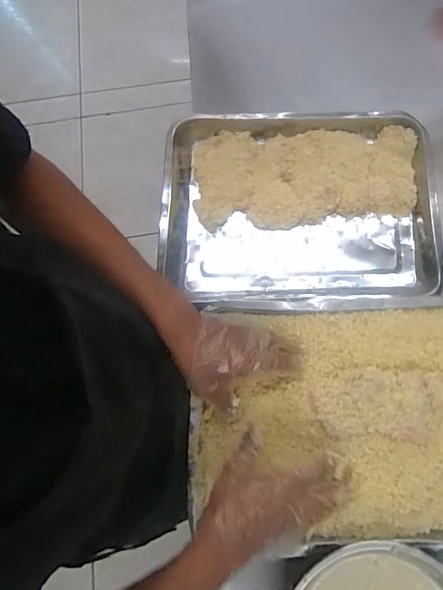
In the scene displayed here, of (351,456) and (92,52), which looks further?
(92,52)

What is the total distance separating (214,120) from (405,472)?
0.527 metres

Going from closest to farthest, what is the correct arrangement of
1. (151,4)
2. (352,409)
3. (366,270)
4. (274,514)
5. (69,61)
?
(274,514)
(352,409)
(366,270)
(151,4)
(69,61)

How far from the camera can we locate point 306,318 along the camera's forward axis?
0.564 meters

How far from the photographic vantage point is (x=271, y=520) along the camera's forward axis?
0.464 metres

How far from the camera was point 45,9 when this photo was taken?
1.906 meters

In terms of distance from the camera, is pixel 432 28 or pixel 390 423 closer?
pixel 390 423

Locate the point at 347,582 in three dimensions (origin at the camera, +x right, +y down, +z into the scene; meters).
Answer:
(0.154, 0.321, 0.551)

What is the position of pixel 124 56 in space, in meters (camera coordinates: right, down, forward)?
(-0.391, -0.991, 1.705)

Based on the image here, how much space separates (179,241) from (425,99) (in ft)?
1.450

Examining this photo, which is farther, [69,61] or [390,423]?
[69,61]

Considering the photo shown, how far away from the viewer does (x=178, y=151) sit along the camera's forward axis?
25.71 inches

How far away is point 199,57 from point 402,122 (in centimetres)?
35.0

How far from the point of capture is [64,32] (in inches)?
77.50

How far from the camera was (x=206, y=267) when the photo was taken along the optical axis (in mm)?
637

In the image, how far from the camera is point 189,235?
64.5 cm

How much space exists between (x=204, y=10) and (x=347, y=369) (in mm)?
626

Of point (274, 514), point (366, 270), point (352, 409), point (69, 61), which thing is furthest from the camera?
point (69, 61)

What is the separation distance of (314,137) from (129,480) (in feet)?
1.581

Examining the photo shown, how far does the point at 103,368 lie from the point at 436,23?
2.354ft

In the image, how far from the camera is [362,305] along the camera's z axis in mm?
542

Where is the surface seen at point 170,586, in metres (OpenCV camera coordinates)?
(-0.034, 0.237, 0.436)

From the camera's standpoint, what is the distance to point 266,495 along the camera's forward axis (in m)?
0.470
